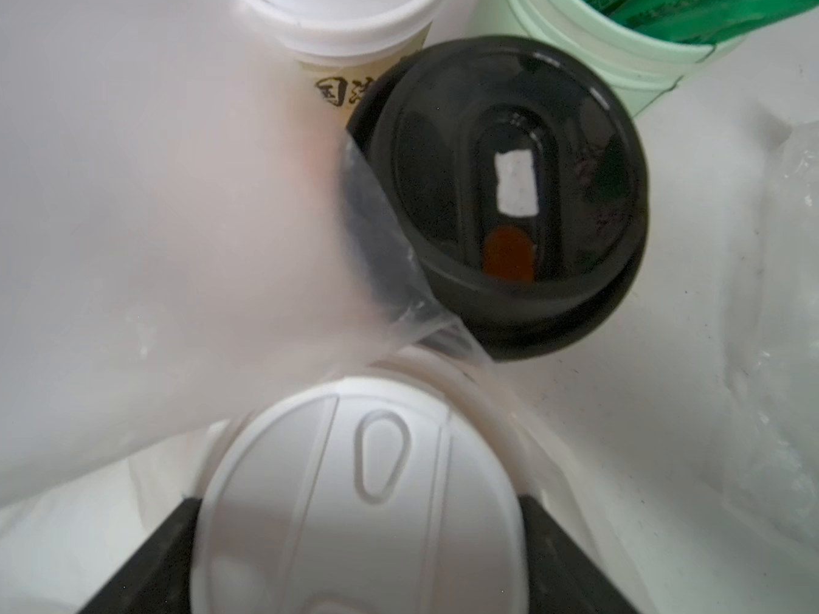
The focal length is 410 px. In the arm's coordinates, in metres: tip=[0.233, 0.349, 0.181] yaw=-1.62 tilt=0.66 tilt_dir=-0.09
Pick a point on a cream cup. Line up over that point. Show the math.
Cream cup: at (334, 90)
Where the gripper would land: (361, 519)
Gap right in the image ≈ -0.010 m
Gap up in the image ≈ 0.127 m
Image right, in the arm's axes = (cos(yaw), sin(yaw)) = (cos(-1.62), sin(-1.62)) = (-0.049, -0.999)
Image up, in the arm's axes = (-sin(yaw), cos(yaw)) = (0.999, -0.049)
Move = gap right * image right + gap up * image up = -0.010 * (-0.049, -0.999) + 0.127 * (0.999, -0.049) = (0.127, 0.004) m
New position = tip + move = (0.233, 0.349) + (0.127, 0.004) = (0.360, 0.353) m
Length of the move = sqrt(0.127^2 + 0.004^2) = 0.127 m
Already lined up (within 0.02 m)? 0.127 >= 0.02, so no
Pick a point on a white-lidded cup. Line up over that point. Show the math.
White-lidded cup: at (365, 449)
Where the gripper would land: (361, 519)
Gap right in the image ≈ 0.000 m
Gap up in the image ≈ 0.017 m
Image right, in the arm's axes = (cos(yaw), sin(yaw)) = (cos(-1.62), sin(-1.62)) = (-0.049, -0.999)
Image up, in the arm's axes = (-sin(yaw), cos(yaw)) = (0.999, -0.049)
Move = gap right * image right + gap up * image up = 0.000 * (-0.049, -0.999) + 0.017 * (0.999, -0.049) = (0.017, -0.001) m
New position = tip + move = (0.233, 0.349) + (0.017, -0.001) = (0.250, 0.348) m
Length of the move = sqrt(0.017^2 + (-0.001)^2) = 0.017 m
Already lined up (within 0.02 m)? 0.017 < 0.02, so yes
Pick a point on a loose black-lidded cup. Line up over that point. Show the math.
Loose black-lidded cup: at (498, 196)
Where the gripper would land: (361, 519)
Gap right in the image ≈ 0.033 m
Gap up in the image ≈ 0.073 m
Image right, in the arm's axes = (cos(yaw), sin(yaw)) = (cos(-1.62), sin(-1.62)) = (-0.049, -0.999)
Image up, in the arm's axes = (-sin(yaw), cos(yaw)) = (0.999, -0.049)
Move = gap right * image right + gap up * image up = 0.033 * (-0.049, -0.999) + 0.073 * (0.999, -0.049) = (0.071, -0.037) m
New position = tip + move = (0.233, 0.349) + (0.071, -0.037) = (0.304, 0.312) m
Length of the move = sqrt(0.071^2 + (-0.037)^2) = 0.080 m
Already lined up (within 0.02 m)? 0.080 >= 0.02, so no
